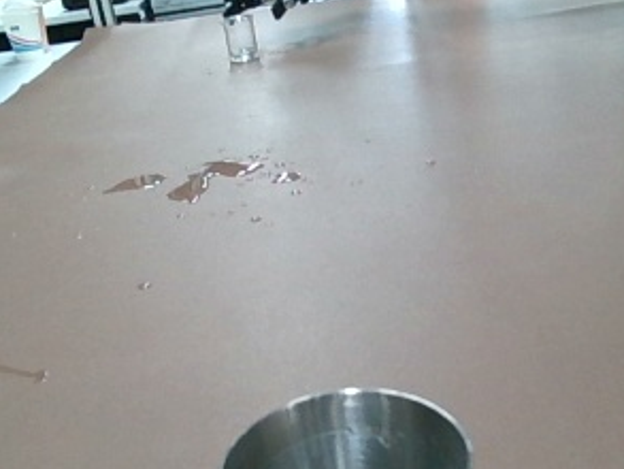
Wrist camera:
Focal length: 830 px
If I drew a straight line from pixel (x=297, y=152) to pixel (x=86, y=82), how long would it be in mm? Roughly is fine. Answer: 611mm
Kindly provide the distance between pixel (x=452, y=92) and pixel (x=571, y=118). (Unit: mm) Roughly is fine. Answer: 175mm
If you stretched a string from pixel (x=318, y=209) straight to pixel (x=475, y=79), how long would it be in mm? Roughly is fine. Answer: 395mm
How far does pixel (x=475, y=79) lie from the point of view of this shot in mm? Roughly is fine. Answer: 946mm
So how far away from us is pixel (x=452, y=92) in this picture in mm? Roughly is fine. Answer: 907mm
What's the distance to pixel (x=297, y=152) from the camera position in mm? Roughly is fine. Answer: 777mm
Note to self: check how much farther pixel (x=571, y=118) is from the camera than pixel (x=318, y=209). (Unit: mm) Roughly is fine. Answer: 133mm
